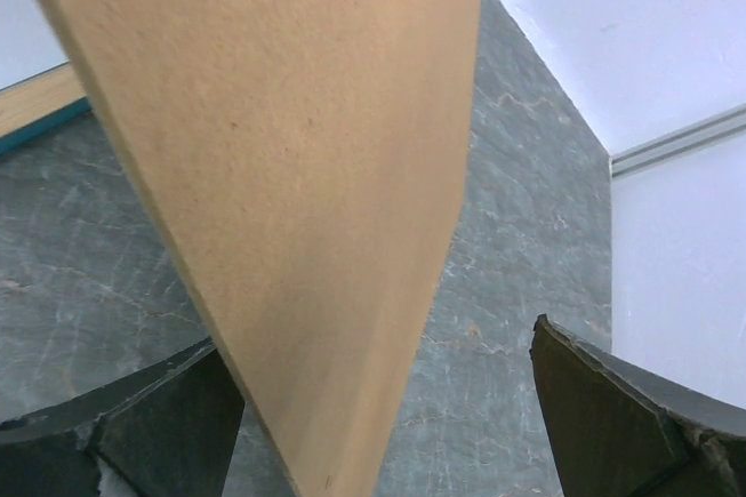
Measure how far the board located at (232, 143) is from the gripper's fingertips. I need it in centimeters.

roughly 8.1 centimeters

